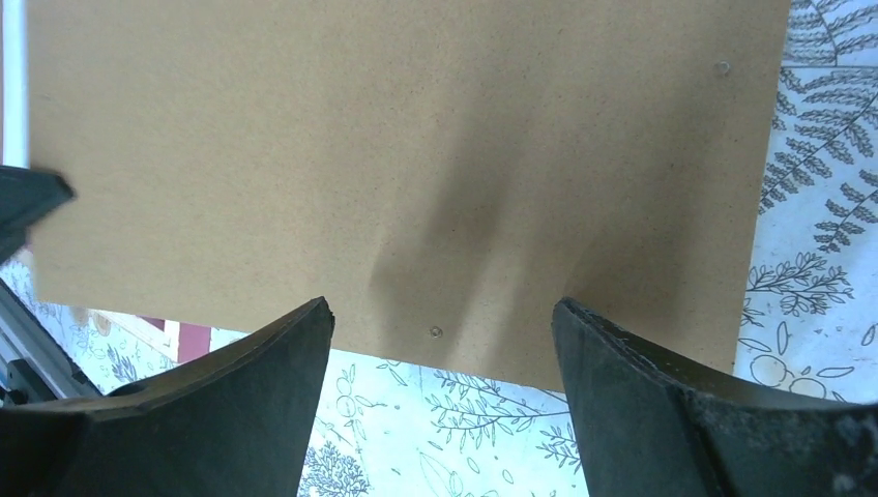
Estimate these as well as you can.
Q1. Gripper aimed at the brown backing board at column 440, row 163, within 1 centimetre? Reply YES or NO.
A1. NO

Q2. What's the along-axis gap between the gripper tips and the brown backing board at column 440, row 163 in cm? Leave out the unit.
A2. 4.7

